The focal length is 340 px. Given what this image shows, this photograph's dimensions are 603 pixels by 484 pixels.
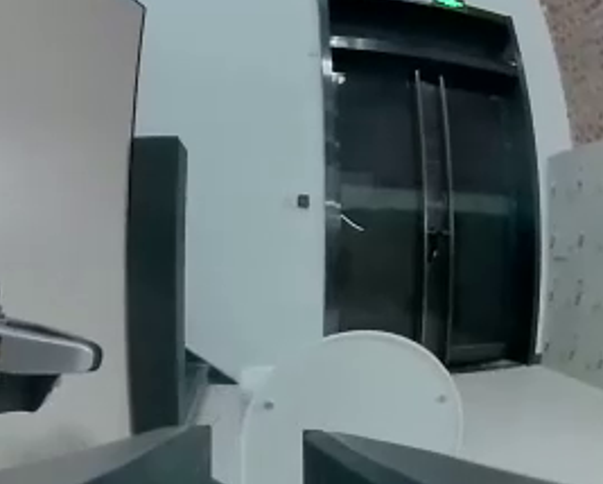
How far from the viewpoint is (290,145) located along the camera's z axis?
2.484 meters

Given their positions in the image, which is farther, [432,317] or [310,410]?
[432,317]

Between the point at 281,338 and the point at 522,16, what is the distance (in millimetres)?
3848

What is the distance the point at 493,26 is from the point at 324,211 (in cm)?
249.8

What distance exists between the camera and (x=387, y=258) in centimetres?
269.3

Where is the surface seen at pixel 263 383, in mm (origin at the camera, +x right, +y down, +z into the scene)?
(-53, 205, 466)

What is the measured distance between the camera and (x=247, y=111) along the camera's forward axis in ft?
8.027

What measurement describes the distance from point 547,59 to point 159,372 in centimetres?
413.5

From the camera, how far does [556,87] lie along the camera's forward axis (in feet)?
9.403

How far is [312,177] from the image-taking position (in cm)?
249.9

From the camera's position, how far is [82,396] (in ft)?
2.531

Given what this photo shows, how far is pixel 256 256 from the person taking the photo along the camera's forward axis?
2.411 meters

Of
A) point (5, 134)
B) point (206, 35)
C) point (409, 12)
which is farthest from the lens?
point (409, 12)

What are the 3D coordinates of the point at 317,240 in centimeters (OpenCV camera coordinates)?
(11.6, -0.9, 248.2)

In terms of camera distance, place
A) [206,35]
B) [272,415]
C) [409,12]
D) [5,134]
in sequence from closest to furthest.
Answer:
[272,415]
[5,134]
[206,35]
[409,12]

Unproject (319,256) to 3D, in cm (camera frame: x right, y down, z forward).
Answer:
(13.2, 10.6, 247.9)

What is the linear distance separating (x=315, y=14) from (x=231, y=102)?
1057mm

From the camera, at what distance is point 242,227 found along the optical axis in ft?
7.891

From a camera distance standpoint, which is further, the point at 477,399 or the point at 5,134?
the point at 477,399

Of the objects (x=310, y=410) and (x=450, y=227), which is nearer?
(x=310, y=410)

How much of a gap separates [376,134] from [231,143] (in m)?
1.163

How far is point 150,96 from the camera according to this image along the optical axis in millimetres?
2332

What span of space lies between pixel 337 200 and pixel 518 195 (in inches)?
69.06
